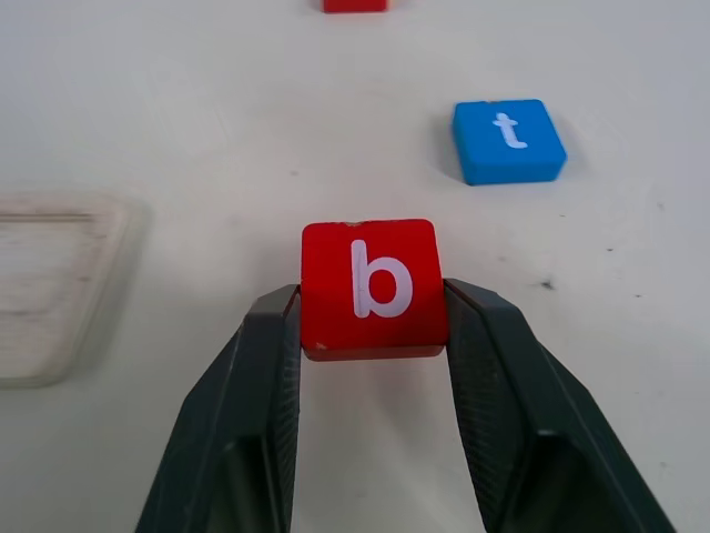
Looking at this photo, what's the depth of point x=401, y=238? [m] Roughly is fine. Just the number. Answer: 0.10
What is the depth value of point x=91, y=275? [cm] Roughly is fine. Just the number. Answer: 13
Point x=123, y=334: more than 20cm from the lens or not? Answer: no
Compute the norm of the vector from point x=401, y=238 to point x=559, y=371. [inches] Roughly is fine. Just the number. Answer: 2
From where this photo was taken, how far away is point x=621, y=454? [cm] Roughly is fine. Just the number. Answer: 6
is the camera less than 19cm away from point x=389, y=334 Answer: yes
